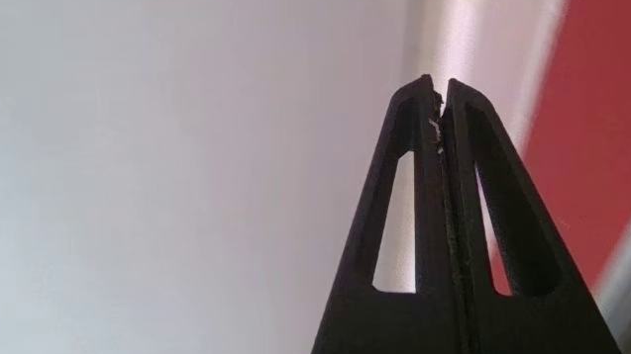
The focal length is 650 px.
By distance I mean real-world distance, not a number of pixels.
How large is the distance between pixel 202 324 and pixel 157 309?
0.067 m

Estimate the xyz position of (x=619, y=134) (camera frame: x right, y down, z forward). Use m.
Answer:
(0.263, -0.036, 0.530)

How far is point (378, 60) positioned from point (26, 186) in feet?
0.949

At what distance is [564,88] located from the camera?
0.581 meters

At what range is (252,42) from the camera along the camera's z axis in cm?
48.2

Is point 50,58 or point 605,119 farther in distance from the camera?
point 605,119

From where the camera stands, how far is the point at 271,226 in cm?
64.5

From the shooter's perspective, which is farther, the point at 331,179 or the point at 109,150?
the point at 331,179

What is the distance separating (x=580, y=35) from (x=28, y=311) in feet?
1.760

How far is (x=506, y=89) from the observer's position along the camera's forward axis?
1.956 ft

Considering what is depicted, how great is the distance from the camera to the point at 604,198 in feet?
1.900

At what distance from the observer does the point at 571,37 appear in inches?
21.54

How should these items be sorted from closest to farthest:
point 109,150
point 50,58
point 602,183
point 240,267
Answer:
1. point 50,58
2. point 109,150
3. point 602,183
4. point 240,267

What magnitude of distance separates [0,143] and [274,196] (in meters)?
0.236

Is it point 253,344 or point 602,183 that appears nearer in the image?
point 602,183

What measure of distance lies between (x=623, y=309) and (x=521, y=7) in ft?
1.047

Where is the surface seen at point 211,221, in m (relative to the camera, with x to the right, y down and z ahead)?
(-0.092, 0.039, 0.604)

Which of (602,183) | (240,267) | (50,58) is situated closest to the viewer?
(50,58)

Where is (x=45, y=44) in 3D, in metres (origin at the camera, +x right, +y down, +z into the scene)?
(-0.170, -0.085, 0.423)

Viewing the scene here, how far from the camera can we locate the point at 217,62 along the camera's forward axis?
483mm

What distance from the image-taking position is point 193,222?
59.6 cm

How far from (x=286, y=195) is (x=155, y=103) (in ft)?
0.577

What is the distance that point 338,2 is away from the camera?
0.487 metres
